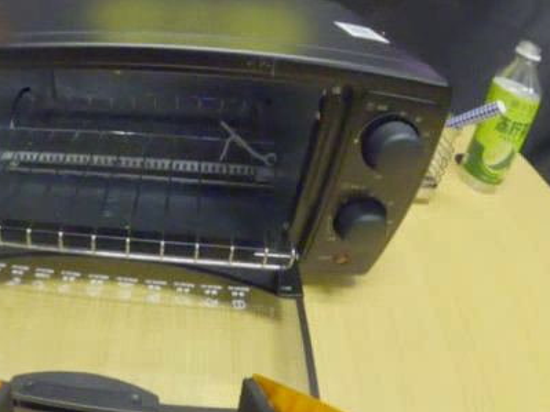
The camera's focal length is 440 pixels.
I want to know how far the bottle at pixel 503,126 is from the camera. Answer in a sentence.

In camera coordinates, the bottle at pixel 503,126 has a depth of 442 mm.

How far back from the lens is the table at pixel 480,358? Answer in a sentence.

The table at pixel 480,358 appears at a camera distance of 298 mm.

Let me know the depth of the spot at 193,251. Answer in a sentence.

The spot at 193,251 appears at a camera distance of 294 mm.

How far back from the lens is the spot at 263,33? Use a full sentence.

The distance between the camera and the spot at 263,33 comes out to 247 mm.

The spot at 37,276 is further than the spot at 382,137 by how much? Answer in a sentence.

Behind the spot at 382,137, at a greater camera distance, sits the spot at 37,276, by 51 mm.

